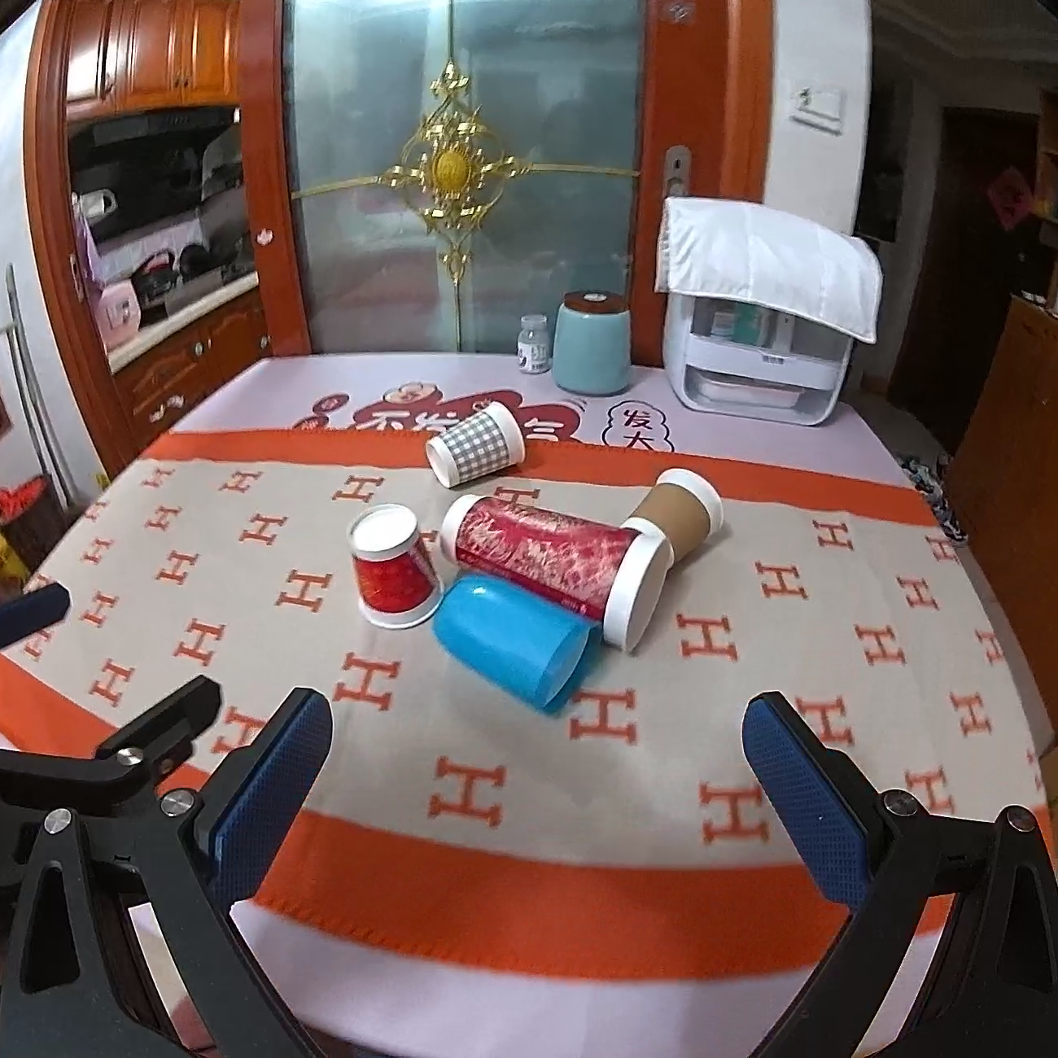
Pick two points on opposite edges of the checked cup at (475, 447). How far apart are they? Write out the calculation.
Real size ~ 6.3 cm
Edge pixels: (463, 419), (487, 474)
Size in pixels = sqrt((487 - 463)**2 + (474 - 419)**2) = 60 px
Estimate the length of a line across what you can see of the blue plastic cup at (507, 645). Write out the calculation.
Real size ~ 6.6 cm
Edge pixels: (488, 680), (536, 595)
Size in pixels = sqrt((536 - 488)**2 + (680 - 595)**2) = 98 px
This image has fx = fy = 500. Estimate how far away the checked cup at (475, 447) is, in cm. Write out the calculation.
Depth = focal length * real size / size in pixels = 500 * 6.3 / 60 = 52.5 cm
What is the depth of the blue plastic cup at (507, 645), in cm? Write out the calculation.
Depth = focal length * real size / size in pixels = 500 * 6.6 / 98 = 33.7 cm
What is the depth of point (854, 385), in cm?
264.8
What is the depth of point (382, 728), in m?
0.33
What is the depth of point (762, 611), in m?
0.40
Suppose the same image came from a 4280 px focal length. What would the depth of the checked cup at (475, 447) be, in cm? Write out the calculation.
Depth = focal length * real size / size in pixels = 4280 * 6.3 / 60 = 449.4 cm
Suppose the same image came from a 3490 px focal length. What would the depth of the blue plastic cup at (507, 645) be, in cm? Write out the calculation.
Depth = focal length * real size / size in pixels = 3490 * 6.6 / 98 = 235.0 cm
